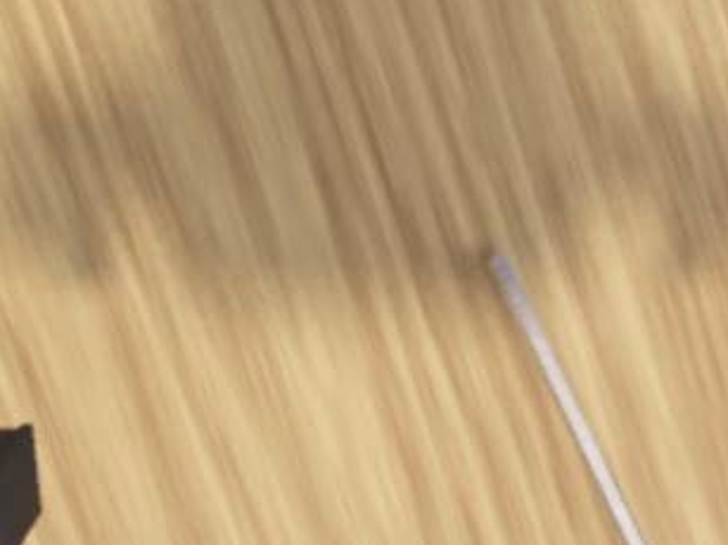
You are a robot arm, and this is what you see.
Say whether the hex key at [605, 477] is located less than 300 mm from the camera that shot this. Answer yes or no.
Answer: yes
How far is the surface at [570, 337] from where the picture was taken in millimeters? Digits only.
Answer: 207
Checking: how far is the surface at [416, 517] from my camera right now in millimeters? Digits only.
Answer: 208
Could you tell me how far apart the surface at [416, 517] and the surface at [684, 257] really are in millimeters? Digits only.
Answer: 75
Please report the distance between the lens and the surface at [190, 513]. (Unit: millimeters) Digits only.
Answer: 207
